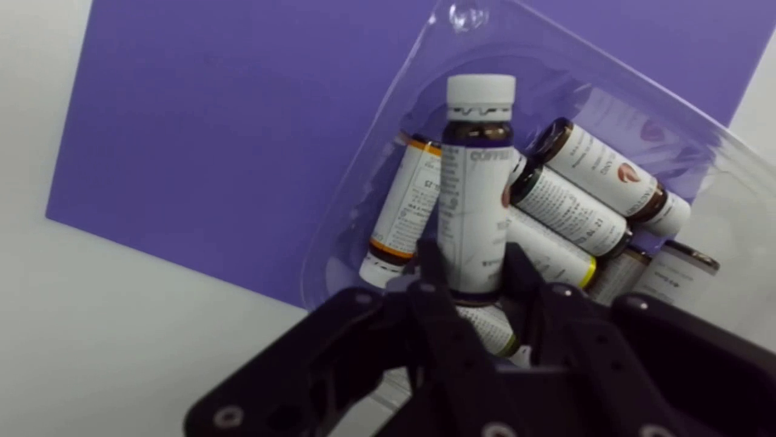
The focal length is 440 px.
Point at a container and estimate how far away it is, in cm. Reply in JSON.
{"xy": [483, 37], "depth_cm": 22.5}
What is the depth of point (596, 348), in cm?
9.5
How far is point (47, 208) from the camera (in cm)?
24.8
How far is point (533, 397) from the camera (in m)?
0.089
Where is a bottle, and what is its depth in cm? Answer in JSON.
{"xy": [478, 147], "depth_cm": 14.3}
